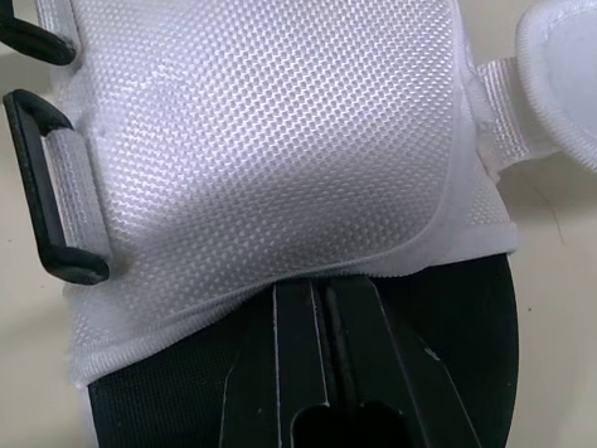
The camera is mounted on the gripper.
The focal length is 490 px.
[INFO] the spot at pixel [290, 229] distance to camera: 8.6 centimeters
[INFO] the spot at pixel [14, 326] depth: 10.6 centimeters
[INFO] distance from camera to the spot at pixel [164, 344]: 8.7 centimeters
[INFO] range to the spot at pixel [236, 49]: 9.3 centimeters
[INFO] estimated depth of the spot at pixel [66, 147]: 8.4 centimeters
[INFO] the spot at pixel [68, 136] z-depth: 8.6 centimeters
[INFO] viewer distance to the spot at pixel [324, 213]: 8.7 centimeters
